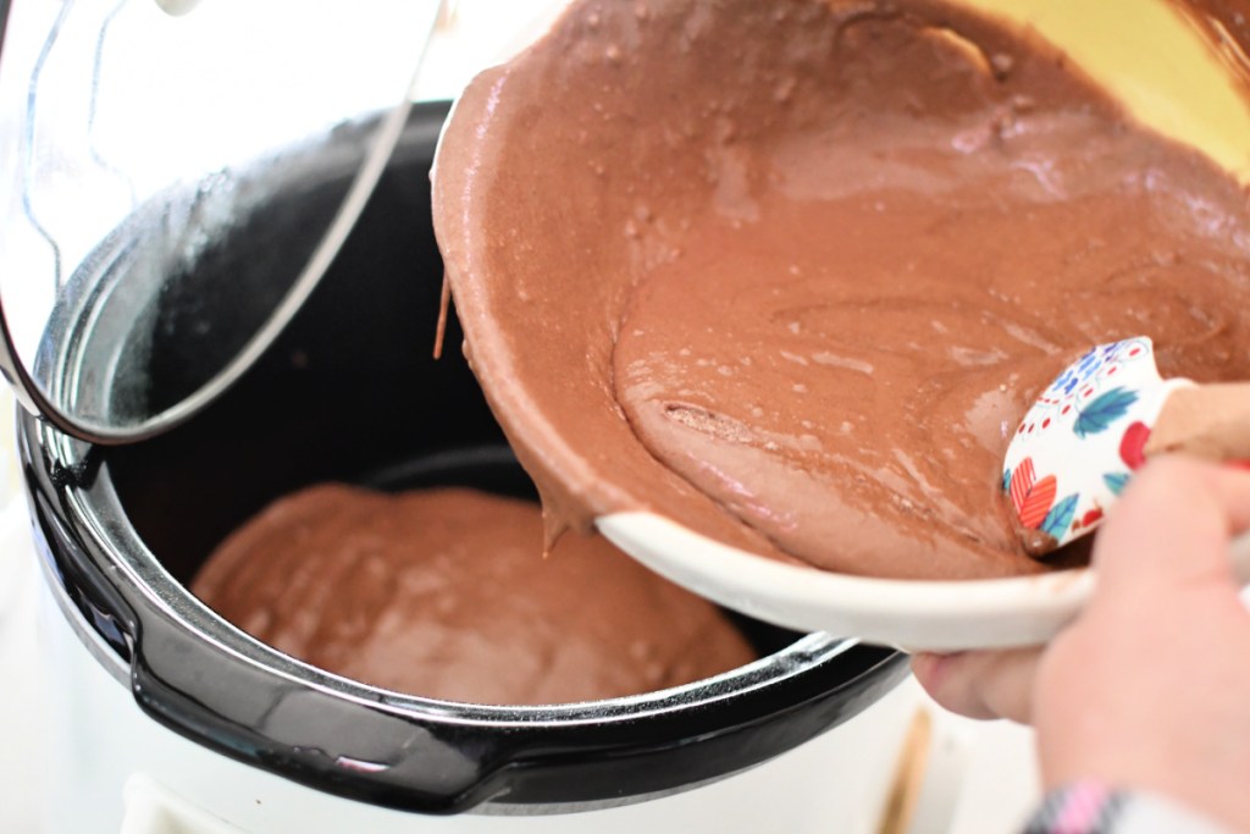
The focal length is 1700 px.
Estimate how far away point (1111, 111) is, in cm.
51.3
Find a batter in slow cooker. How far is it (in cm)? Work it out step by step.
Location: (462, 601)
Edges: (211, 561), (751, 650)
Size in the image = √((751 - 211)² + (650 - 561)²) = 547 px
True size ≈ 19.9 cm
Depth = focal length × true size / size in the image = 1700 × 19.9 / 547 = 61.8 cm
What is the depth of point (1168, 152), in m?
0.506
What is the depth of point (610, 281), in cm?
48.7
